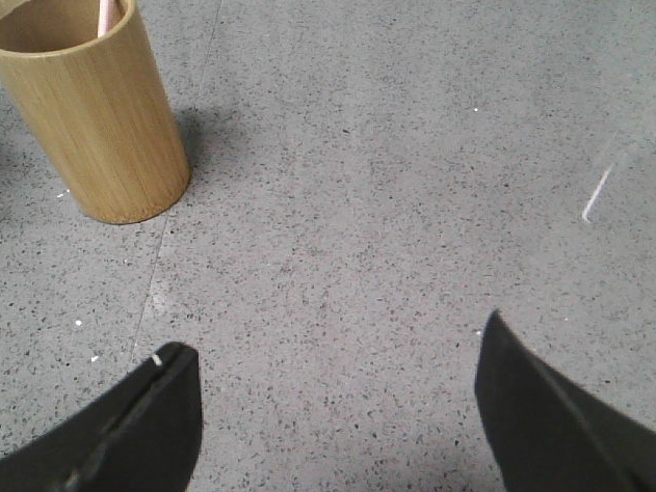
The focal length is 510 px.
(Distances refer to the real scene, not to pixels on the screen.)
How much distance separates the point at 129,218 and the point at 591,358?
29.6 cm

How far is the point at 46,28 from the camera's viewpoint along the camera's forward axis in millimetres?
299

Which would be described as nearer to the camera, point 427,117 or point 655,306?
point 655,306

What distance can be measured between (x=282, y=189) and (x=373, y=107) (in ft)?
0.370

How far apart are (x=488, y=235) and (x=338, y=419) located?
0.156 m

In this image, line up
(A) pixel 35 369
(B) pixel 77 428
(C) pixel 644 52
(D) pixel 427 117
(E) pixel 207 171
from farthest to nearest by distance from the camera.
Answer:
(C) pixel 644 52, (D) pixel 427 117, (E) pixel 207 171, (A) pixel 35 369, (B) pixel 77 428

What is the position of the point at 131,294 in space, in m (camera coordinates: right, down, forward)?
(-0.121, 0.030, 0.318)

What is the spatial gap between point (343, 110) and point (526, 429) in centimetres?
35.4

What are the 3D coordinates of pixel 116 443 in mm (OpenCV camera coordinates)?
(-31, 29, 77)

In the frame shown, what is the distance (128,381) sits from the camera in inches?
3.70

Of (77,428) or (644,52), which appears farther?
(644,52)

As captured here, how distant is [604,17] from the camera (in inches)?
19.18

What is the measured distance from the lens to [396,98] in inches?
16.64

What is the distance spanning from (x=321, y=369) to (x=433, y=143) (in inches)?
7.78

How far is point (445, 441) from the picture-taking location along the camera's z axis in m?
0.266

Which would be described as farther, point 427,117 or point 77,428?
point 427,117

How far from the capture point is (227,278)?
1.061 feet

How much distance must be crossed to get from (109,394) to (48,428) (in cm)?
22.4

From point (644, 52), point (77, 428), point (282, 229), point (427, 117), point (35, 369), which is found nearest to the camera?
point (77, 428)

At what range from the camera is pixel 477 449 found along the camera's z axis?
0.264 metres

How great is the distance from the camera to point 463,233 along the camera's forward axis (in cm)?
34.2

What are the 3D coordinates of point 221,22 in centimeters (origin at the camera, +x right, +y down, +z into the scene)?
(-10.2, -21.5, 48.9)

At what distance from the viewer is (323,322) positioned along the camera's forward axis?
305mm
